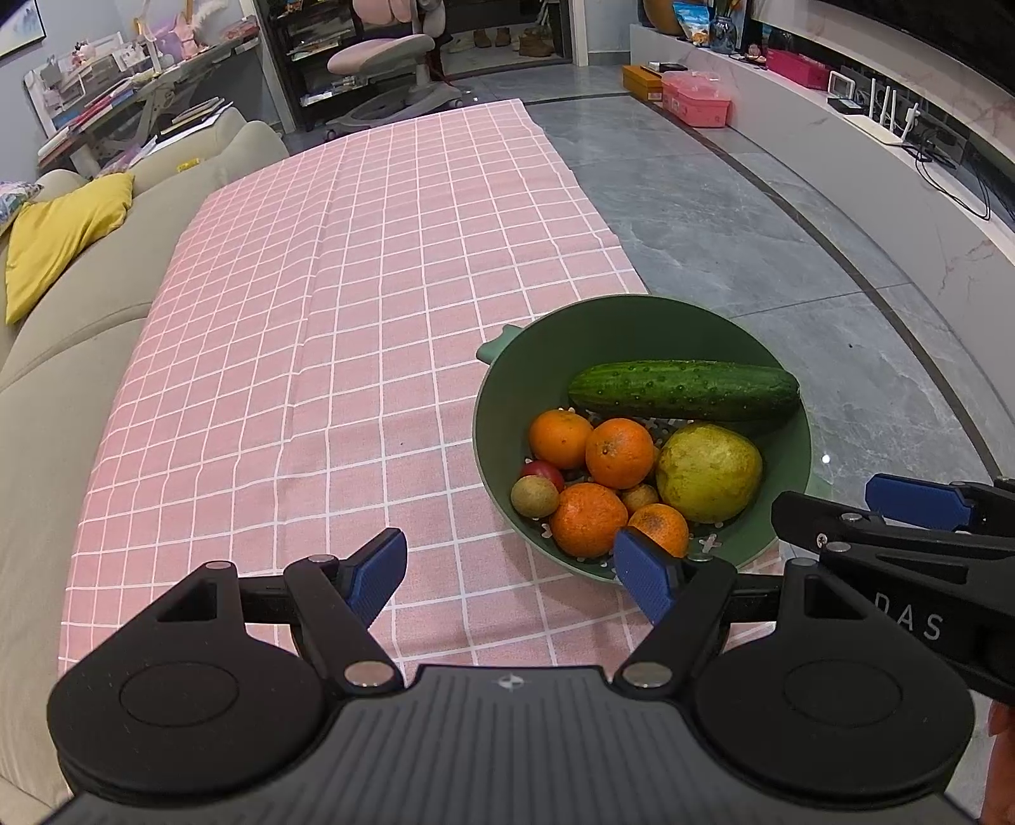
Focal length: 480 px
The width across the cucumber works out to 36 mm.
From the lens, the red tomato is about 297 mm away.
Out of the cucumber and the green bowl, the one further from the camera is the green bowl.
